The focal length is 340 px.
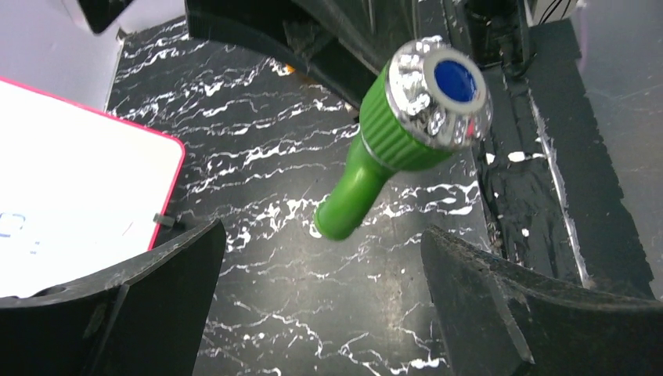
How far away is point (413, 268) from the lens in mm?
390

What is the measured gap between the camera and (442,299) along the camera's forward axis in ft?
0.390

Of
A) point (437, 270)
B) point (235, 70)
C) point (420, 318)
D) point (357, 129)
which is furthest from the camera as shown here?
point (235, 70)

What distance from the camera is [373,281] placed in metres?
0.400

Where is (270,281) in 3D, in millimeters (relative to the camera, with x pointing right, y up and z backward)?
(-81, -124, -446)

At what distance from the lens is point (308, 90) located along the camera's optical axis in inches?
21.18

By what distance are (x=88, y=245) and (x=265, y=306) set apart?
0.896 feet

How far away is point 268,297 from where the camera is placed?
43.9 cm

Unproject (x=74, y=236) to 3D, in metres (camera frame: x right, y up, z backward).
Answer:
(-0.363, -0.068, -0.465)

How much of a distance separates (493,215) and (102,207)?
1.728 feet

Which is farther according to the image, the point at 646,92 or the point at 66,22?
the point at 66,22

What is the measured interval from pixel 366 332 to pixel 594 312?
0.361m

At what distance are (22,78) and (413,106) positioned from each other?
0.798 m

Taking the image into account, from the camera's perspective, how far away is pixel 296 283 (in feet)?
1.419

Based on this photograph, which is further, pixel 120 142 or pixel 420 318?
pixel 120 142

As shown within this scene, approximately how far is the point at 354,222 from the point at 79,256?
1.607 ft

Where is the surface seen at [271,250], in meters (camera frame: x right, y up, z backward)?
(-0.083, -0.085, -0.462)

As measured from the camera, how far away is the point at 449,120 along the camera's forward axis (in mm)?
99

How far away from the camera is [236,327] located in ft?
1.443

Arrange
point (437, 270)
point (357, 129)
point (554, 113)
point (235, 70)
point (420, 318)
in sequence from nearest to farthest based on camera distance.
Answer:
point (437, 270) → point (420, 318) → point (554, 113) → point (357, 129) → point (235, 70)

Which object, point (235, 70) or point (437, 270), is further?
point (235, 70)

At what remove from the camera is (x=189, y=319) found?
11.0 centimetres

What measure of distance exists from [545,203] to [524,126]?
0.322 feet
